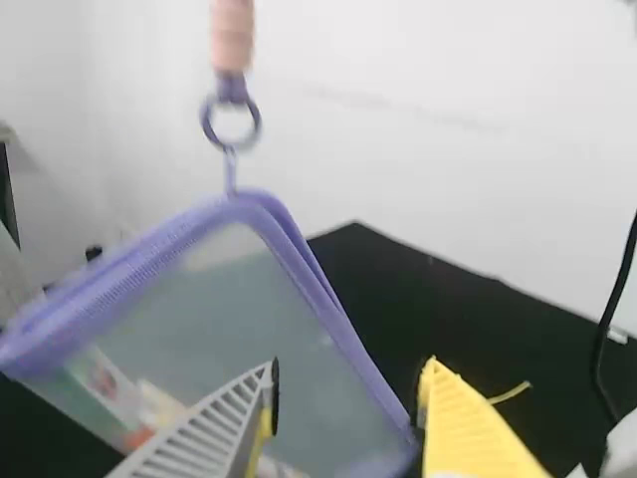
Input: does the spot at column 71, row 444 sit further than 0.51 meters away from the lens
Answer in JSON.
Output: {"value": false}
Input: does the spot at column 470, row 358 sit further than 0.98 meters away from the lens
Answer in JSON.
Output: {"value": false}
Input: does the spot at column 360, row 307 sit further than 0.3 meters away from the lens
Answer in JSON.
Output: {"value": true}
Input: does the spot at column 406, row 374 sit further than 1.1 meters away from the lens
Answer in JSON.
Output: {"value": false}
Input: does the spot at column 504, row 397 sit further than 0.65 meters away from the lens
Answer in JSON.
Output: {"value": false}
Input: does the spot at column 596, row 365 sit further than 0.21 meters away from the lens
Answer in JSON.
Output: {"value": true}
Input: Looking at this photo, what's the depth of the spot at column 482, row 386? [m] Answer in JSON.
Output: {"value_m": 0.456}
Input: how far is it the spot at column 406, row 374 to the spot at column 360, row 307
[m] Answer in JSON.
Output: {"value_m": 0.139}
